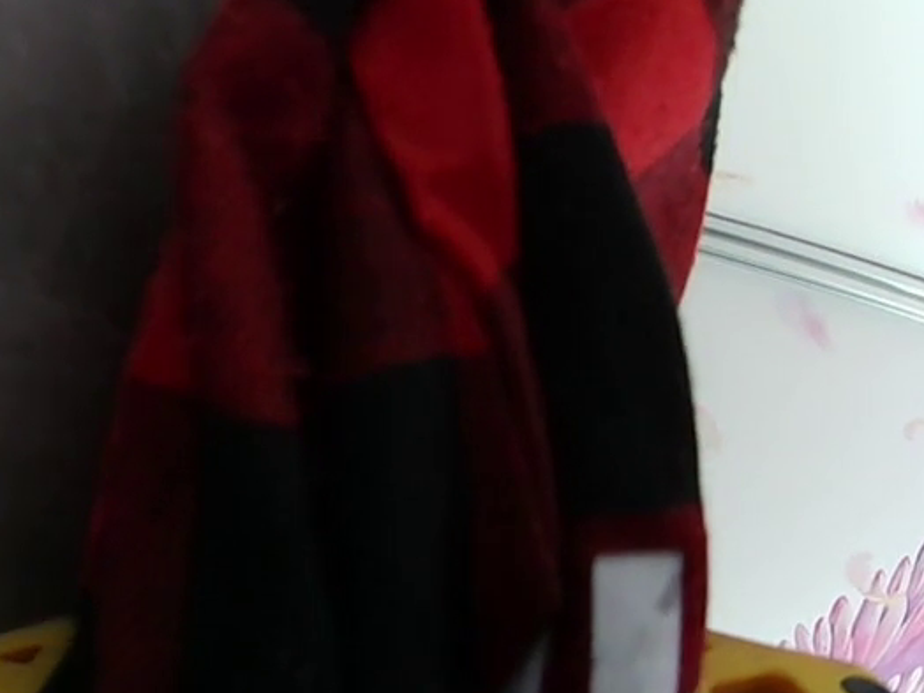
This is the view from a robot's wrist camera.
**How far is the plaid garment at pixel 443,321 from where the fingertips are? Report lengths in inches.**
2.1 in

